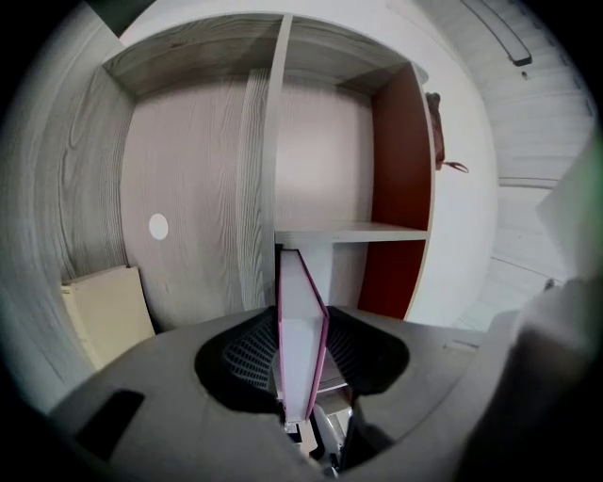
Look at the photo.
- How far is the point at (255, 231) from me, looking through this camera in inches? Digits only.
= 9.6
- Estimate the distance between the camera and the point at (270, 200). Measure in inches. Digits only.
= 4.4
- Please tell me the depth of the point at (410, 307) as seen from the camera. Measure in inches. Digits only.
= 7.6
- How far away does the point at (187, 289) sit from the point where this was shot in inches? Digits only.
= 9.4
